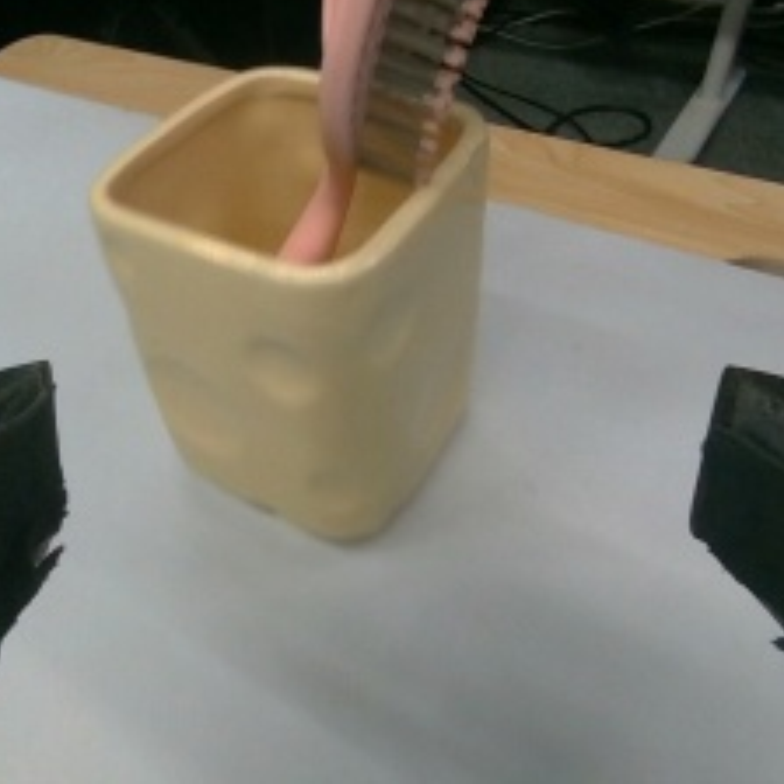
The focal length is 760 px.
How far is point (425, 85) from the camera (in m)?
0.155
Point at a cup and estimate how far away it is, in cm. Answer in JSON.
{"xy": [309, 362], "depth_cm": 17.3}
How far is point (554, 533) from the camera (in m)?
0.232
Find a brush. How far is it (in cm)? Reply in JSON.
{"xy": [400, 50], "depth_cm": 15.3}
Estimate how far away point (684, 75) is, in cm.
161.1
